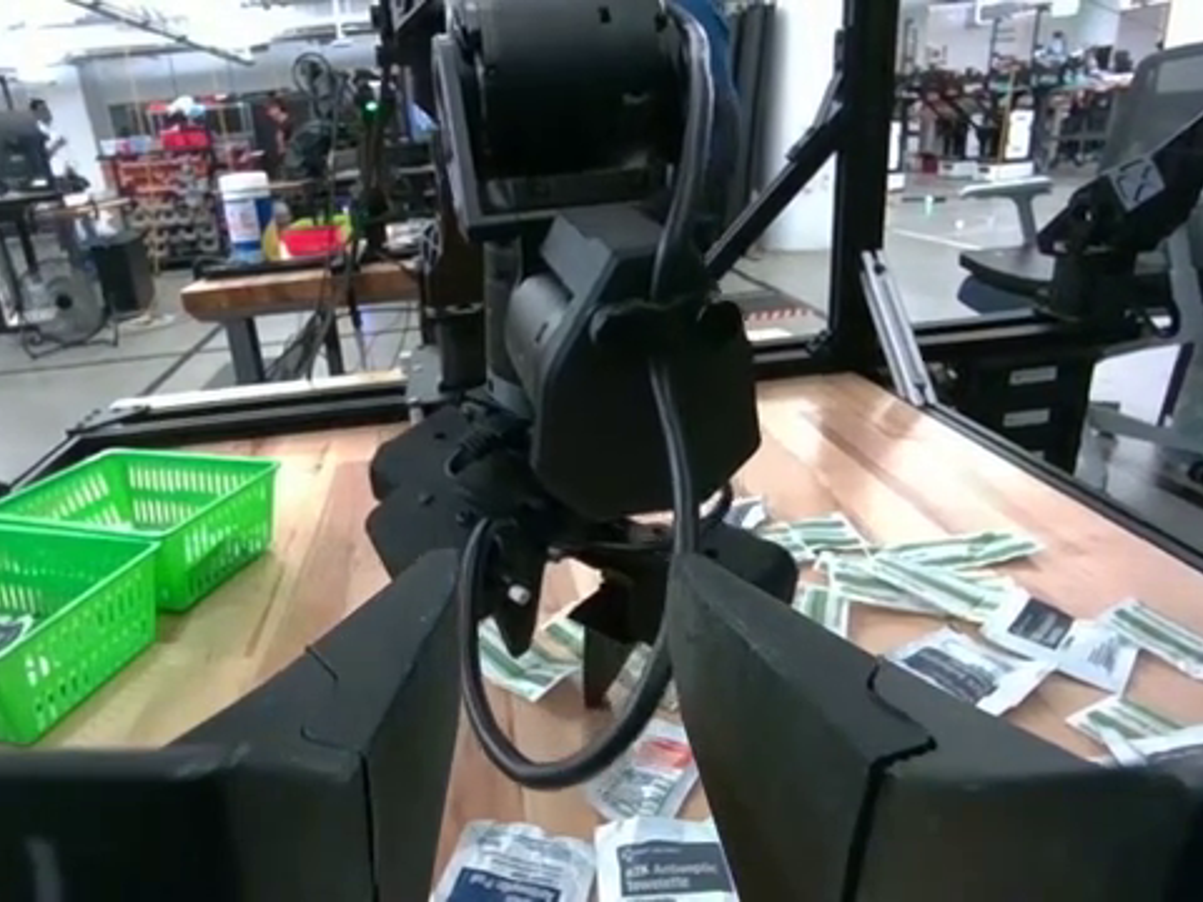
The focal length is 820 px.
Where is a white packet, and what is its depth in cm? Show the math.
Position in the image: (515, 863)
Edges: (449, 861), (595, 861)
Span in the image = 595 - 449 = 146 px
True span: about 5.3 cm
Distance from the camera = focal length * true span / span in the image = 820 * 5.3 / 146 = 29.8 cm
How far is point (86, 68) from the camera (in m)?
4.376
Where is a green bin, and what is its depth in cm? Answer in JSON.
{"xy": [104, 489], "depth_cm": 57.8}
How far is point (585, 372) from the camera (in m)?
0.206
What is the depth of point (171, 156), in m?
4.518
